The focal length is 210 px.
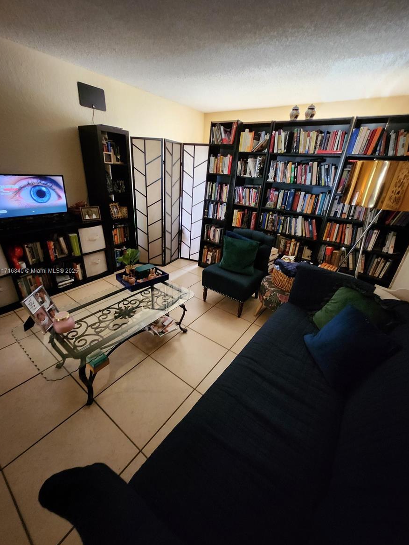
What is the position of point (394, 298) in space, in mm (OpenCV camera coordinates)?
(1250, 170, 1401)

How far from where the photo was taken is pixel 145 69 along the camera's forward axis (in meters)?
2.21

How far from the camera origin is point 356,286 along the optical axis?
5.01 ft

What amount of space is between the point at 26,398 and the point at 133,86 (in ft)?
11.9

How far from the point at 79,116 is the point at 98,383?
2898 millimetres

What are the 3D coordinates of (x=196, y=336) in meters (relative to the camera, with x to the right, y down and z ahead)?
(-0.08, 0.62, 2.03)

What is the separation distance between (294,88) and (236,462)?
335 cm

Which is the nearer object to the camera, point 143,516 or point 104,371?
point 143,516

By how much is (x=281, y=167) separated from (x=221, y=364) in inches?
89.9

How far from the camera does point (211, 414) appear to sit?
98cm

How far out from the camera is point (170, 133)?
138 inches

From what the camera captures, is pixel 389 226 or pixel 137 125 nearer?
pixel 389 226

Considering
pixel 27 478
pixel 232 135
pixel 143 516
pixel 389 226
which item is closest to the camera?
pixel 143 516

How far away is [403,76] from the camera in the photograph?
6.31 ft

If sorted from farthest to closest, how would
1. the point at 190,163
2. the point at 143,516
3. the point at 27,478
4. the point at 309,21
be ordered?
the point at 190,163 > the point at 309,21 > the point at 27,478 > the point at 143,516

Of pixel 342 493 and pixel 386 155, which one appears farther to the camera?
pixel 386 155

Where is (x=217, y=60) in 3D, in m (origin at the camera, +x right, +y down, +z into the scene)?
(0.12, -1.90, 1.88)

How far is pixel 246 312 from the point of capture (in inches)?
97.1

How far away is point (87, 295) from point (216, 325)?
1.56 metres

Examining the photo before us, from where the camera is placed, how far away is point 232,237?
2493 millimetres

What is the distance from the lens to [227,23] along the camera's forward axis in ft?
4.59

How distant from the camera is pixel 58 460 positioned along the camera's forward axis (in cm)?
112

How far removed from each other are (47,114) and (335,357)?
340 centimetres
